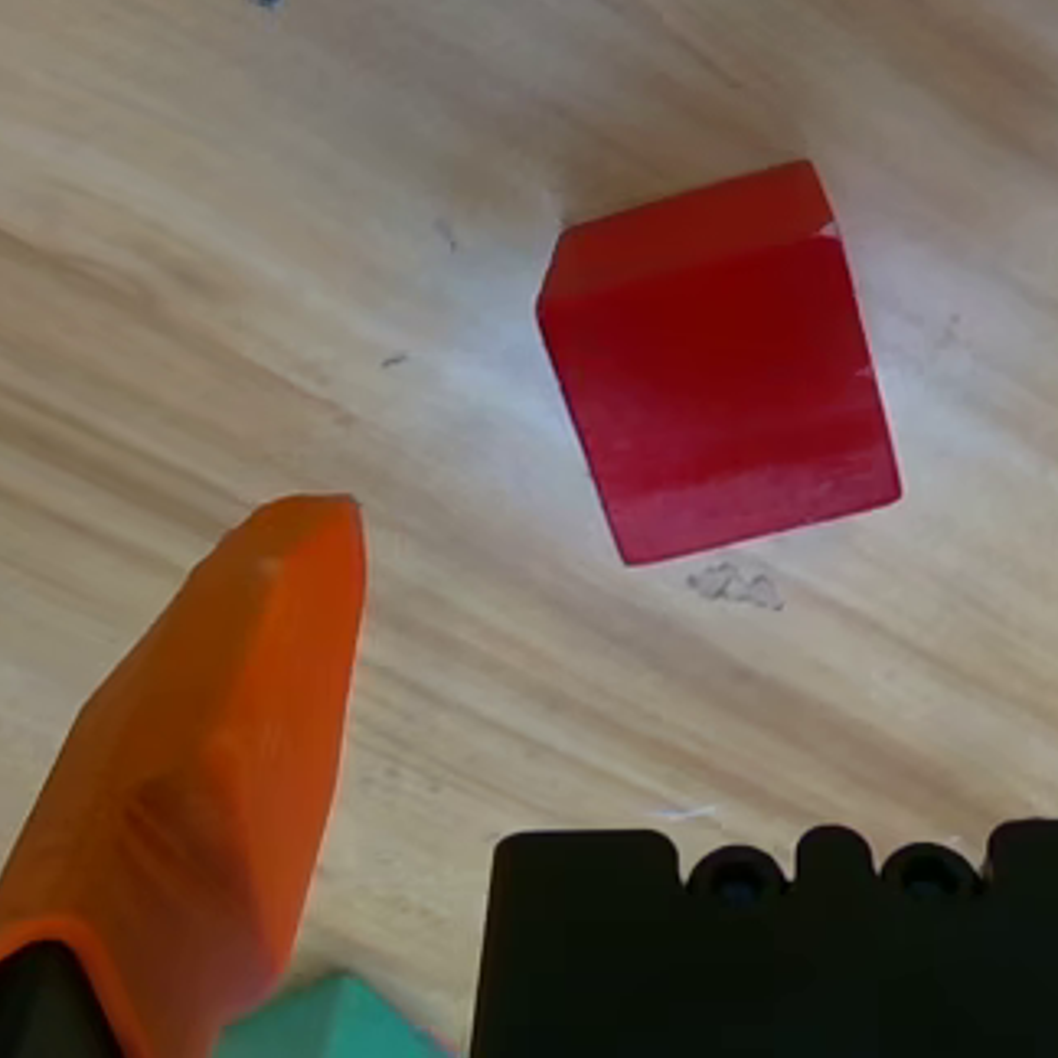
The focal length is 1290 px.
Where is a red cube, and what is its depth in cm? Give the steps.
Pixel: (703, 334)
Edge pixels: (568, 410), (860, 327)
Size in pixels = √((860 − 568)² + (410 − 327)²) = 304 px
Real size ≈ 3.9 cm
Distance from the camera = focal length × real size ÷ size in pixels = 1290 × 3.9 ÷ 304 = 16.5 cm
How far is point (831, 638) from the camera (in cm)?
23.2
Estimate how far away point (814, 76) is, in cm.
18.9
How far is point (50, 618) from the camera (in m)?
0.233
